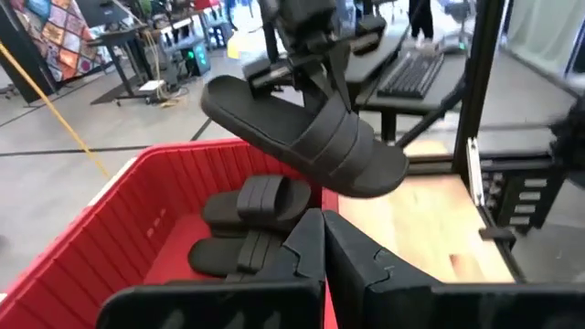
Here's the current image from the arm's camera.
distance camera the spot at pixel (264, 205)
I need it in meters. It's about 0.566 m away.
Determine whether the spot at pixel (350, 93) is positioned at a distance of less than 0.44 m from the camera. no
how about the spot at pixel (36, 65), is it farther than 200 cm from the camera yes
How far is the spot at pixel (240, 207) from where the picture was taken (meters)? I'd estimate 0.574 m.
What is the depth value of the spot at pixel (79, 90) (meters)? It's 5.415 m away.
